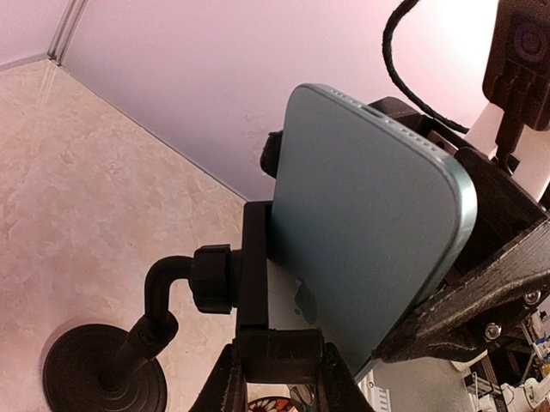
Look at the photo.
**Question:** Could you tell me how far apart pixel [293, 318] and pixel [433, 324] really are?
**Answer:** A straight line from pixel [293, 318] to pixel [433, 324] would be 0.065 m long.

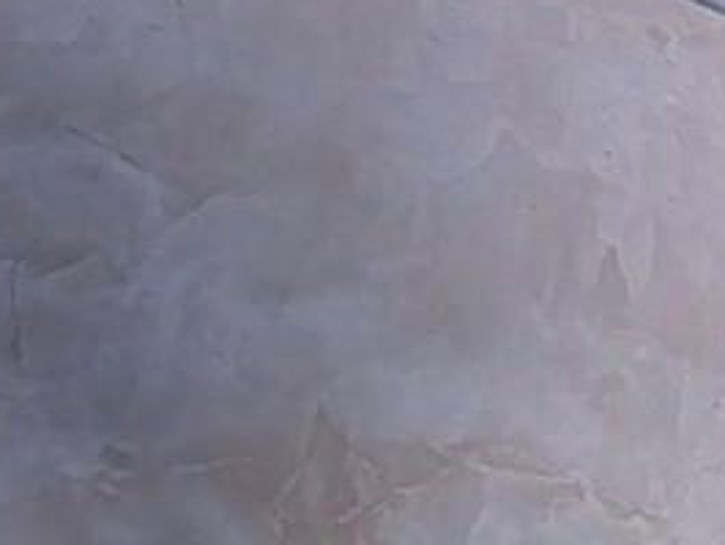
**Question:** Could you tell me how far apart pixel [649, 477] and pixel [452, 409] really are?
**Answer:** A straight line from pixel [649, 477] to pixel [452, 409] would be 0.049 m long.

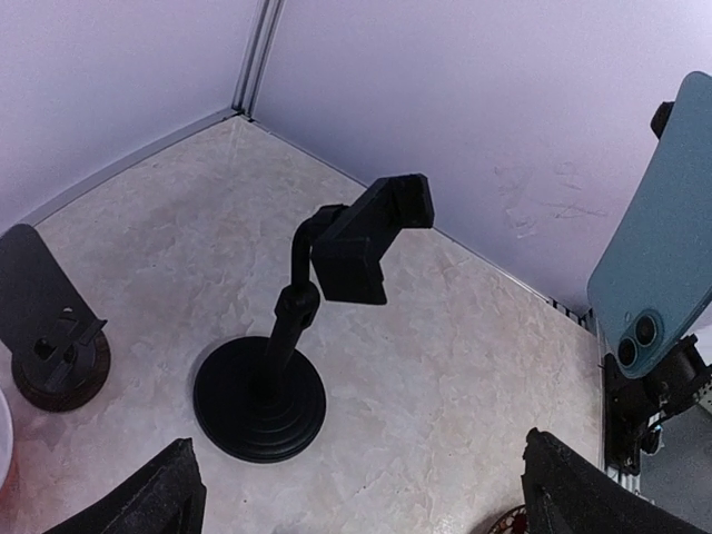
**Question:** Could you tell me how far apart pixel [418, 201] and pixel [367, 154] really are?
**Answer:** A straight line from pixel [418, 201] to pixel [367, 154] would be 0.481 m long.

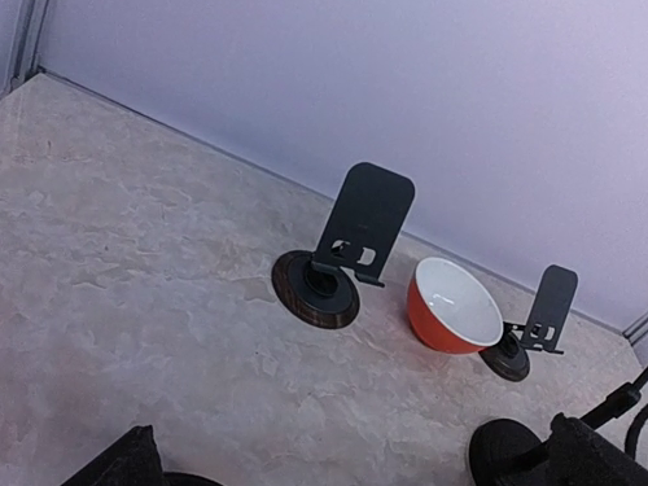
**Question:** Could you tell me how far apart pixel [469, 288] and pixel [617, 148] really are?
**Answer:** A straight line from pixel [469, 288] to pixel [617, 148] would be 0.328 m long.

